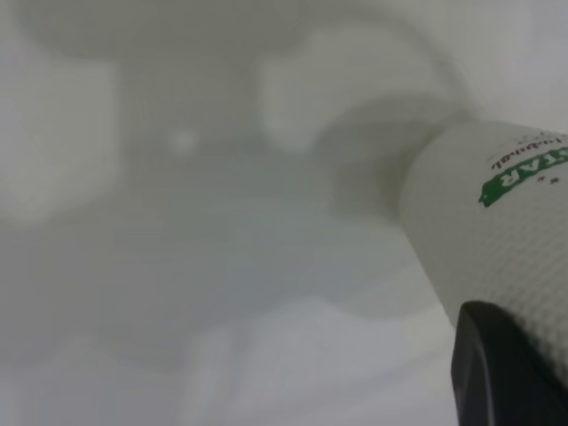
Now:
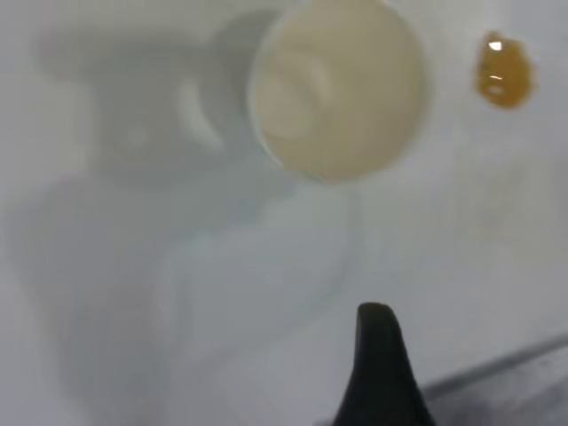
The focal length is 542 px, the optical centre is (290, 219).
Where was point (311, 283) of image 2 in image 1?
out of view
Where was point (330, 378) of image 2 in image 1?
out of view
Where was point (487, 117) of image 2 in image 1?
out of view
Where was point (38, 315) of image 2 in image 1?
out of view
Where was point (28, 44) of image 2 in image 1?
out of view
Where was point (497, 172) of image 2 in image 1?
out of view
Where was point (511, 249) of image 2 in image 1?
out of view
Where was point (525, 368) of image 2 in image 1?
out of view
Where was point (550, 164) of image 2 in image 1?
out of view
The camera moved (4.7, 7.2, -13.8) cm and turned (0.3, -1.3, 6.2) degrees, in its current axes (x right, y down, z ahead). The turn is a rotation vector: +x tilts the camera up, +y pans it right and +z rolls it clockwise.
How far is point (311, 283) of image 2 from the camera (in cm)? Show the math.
In image 1: out of view, so can't triangulate
Estimated depth: about 38.7 cm
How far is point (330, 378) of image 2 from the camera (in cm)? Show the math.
In image 1: out of view, so can't triangulate
Estimated depth: about 40.9 cm
